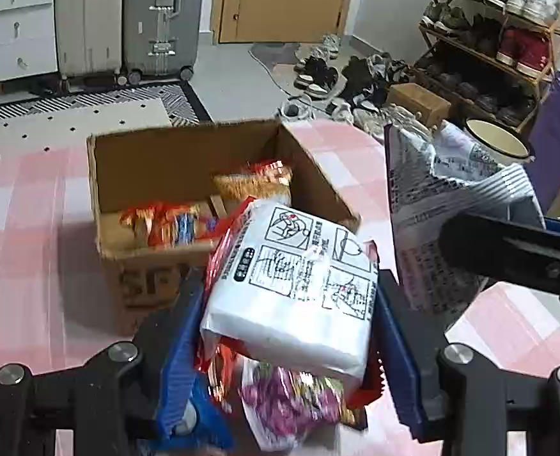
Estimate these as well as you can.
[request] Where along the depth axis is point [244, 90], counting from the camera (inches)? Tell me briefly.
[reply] Point [244, 90] lies at roughly 81.5 in from the camera.
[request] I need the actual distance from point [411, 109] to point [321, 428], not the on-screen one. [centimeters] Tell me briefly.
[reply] The direct distance between point [411, 109] and point [321, 428] works out to 179.5 cm.
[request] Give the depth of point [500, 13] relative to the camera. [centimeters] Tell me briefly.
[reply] The z-distance from the camera to point [500, 13] is 158.4 cm.
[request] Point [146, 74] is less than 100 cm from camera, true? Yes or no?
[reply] No
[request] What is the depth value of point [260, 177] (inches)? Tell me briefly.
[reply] In camera coordinates, point [260, 177] has a depth of 18.0 in.
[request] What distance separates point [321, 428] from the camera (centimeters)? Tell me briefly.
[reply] From the lens, point [321, 428] is about 34.0 cm away.
